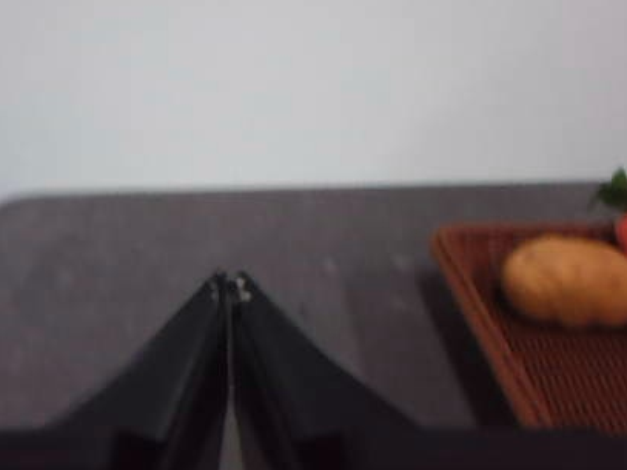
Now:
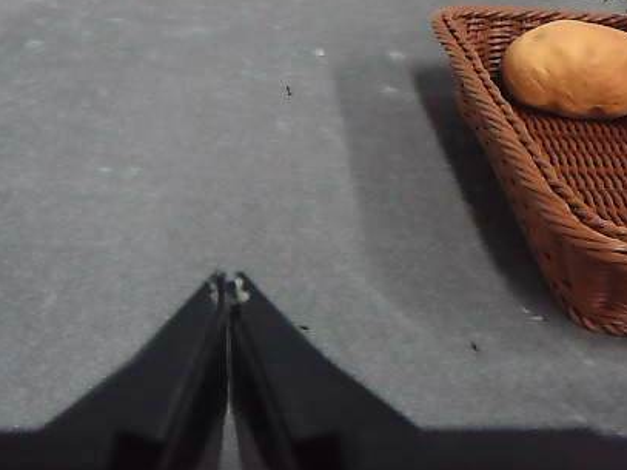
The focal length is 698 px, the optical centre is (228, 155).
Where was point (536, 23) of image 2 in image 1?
[526, 242]
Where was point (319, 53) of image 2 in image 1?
[330, 266]
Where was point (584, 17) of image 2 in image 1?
[570, 232]
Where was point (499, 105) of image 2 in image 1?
[496, 343]
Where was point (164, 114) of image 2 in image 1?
hidden
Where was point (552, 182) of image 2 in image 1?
hidden
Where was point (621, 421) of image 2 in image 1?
out of view
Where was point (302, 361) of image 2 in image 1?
on the gripper
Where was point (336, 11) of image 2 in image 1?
[342, 218]
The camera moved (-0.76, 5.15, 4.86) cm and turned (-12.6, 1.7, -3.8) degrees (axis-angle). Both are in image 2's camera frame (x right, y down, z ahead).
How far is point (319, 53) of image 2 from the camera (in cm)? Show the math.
Same point in image 1: (330, 266)
Lens distortion: small
With the camera's turn undone = (330, 266) rotated by (12.6, -1.7, 3.8) degrees = (305, 117)
Parallax in y = 117 - 53 = 64 px
Pixels from centre = 117 - 155 = -38 px
Depth = (focal length × move down - pixels from centre × move ahead) / parallax = (698 × 5.15 - (-38) × 4.86) / 64 = (3594.7 - (-184.68)) / 64 = 3779.38 / 64 = 59.1 cm
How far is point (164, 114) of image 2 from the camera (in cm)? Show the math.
Same point in image 1: hidden, so can't triangulate
Depth by eye ≈ 47.4 cm
